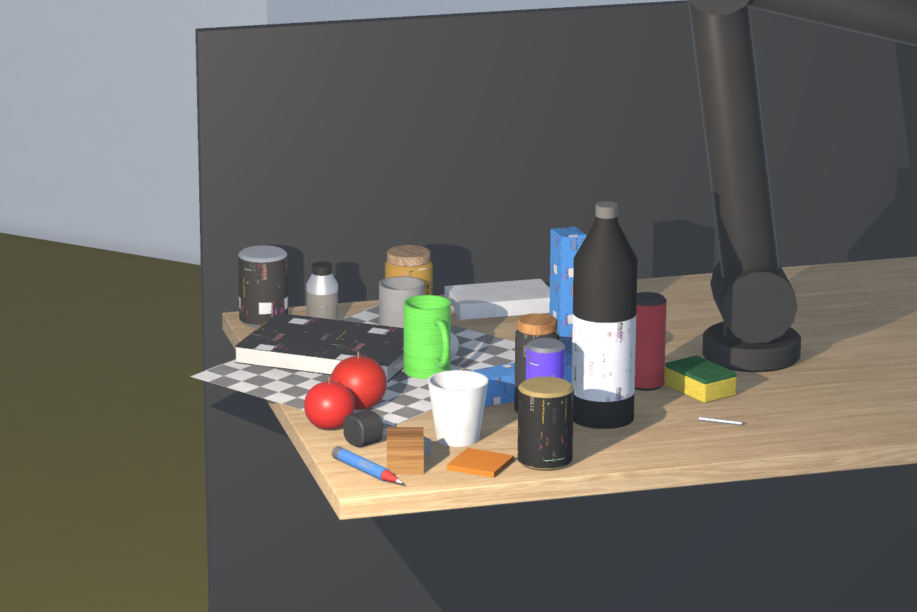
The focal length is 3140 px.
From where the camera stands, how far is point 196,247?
757.8 cm

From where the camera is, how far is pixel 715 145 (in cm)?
450.1

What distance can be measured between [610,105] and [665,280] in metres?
0.29

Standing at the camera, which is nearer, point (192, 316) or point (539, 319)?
point (539, 319)

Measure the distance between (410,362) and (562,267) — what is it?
0.891 ft

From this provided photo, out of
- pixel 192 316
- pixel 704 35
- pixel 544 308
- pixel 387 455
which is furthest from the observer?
pixel 192 316

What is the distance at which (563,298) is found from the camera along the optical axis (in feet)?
15.18

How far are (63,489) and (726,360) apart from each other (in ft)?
6.65

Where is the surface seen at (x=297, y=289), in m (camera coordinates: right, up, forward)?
(-0.253, 0.027, 4.946)

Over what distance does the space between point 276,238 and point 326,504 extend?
1.510 ft

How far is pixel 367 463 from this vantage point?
417.4 cm

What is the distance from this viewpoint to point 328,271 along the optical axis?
15.461ft

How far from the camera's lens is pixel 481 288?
4.86 meters

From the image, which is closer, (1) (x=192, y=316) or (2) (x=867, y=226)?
(2) (x=867, y=226)

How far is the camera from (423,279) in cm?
473.6

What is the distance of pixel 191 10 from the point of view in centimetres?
739.1

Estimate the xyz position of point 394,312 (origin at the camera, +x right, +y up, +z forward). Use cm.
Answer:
(-9.5, -0.9, 467.2)
